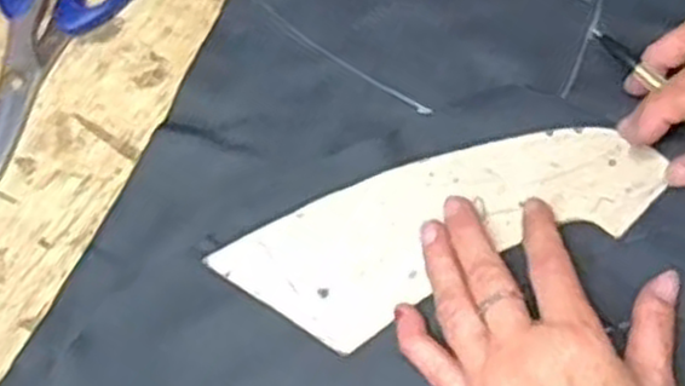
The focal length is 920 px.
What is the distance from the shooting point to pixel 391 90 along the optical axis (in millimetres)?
426

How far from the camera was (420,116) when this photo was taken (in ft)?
1.379

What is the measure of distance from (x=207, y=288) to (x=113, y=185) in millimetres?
68

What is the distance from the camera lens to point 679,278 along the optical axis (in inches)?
15.07

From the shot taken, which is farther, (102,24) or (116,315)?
(102,24)

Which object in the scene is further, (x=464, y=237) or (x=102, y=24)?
(x=102, y=24)

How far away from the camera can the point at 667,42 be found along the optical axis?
393 mm

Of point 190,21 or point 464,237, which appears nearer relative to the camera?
point 464,237

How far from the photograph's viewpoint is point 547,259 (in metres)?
0.367

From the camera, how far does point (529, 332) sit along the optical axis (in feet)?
1.146

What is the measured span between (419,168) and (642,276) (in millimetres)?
108

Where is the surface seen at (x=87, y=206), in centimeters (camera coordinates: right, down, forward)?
(-11.2, 0.5, 42.8)

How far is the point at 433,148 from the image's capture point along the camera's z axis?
1.361 ft

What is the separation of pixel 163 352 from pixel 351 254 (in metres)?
0.087

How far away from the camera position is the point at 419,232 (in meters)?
0.403

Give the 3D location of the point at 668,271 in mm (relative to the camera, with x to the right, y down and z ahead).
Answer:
(139, 34, 381)

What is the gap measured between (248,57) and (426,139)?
93 mm

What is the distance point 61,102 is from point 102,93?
19mm

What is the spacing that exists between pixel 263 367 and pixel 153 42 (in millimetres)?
164

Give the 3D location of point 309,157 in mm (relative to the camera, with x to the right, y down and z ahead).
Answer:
(-14, -16, 417)

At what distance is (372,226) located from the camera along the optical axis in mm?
406
